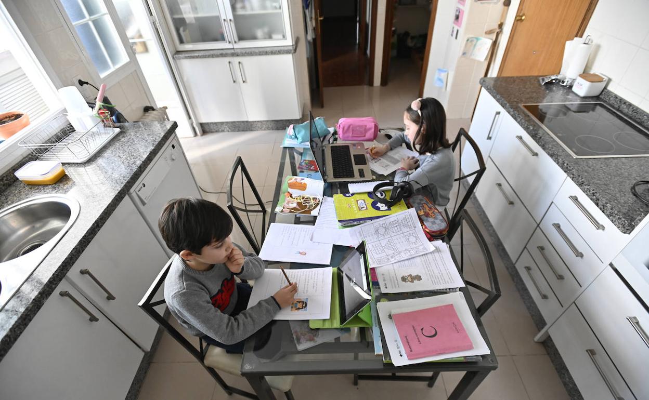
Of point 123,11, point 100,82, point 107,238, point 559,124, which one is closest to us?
point 107,238

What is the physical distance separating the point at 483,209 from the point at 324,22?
6798 mm

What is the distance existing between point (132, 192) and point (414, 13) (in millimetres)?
5162

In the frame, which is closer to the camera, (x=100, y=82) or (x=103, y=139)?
(x=103, y=139)

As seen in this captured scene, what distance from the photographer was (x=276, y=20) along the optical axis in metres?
3.06

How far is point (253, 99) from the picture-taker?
130 inches

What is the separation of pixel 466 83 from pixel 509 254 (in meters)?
2.11

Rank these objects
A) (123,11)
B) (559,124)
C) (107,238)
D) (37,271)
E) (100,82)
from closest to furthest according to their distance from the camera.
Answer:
(37,271)
(107,238)
(559,124)
(100,82)
(123,11)

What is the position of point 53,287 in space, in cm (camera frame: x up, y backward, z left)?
(-30, -104, 93)

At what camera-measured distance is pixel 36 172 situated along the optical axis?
145 centimetres

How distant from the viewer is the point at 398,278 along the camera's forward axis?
102cm

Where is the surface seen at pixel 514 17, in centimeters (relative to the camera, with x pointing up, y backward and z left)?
(162, -268, -168)

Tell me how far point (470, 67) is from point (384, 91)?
1280 mm

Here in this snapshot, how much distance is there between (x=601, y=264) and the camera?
1.23 m

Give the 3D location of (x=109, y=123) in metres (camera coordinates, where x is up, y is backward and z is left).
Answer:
(0.46, -1.83, 1.30)

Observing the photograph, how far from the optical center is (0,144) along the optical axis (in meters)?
1.48

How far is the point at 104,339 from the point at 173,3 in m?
3.02

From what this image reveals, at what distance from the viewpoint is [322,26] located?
22.8ft

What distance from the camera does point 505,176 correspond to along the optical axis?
1.92 metres

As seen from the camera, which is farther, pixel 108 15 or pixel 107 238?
pixel 108 15

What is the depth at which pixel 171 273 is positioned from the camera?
3.18ft

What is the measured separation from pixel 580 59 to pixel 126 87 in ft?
10.5
